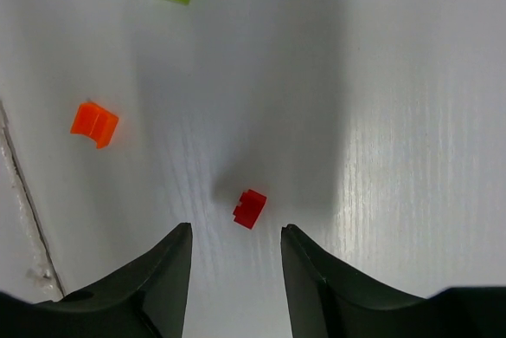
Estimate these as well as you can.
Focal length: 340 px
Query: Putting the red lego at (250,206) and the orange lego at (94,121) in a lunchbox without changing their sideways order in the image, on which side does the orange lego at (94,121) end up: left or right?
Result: left
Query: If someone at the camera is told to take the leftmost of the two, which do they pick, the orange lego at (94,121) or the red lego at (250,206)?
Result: the orange lego
